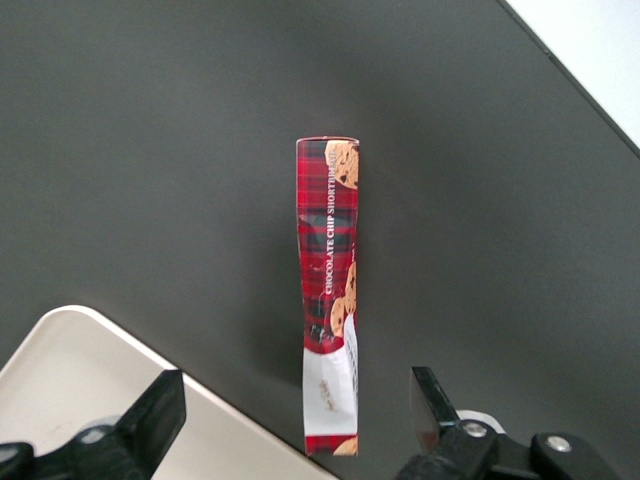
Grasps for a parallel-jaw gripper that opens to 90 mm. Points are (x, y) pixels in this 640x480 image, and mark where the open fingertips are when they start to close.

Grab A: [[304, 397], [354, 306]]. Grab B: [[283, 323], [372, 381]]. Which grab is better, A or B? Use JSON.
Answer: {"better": "B", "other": "finger_hits_object"}

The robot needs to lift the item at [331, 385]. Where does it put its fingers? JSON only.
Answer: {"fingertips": [[290, 300], [356, 299]]}

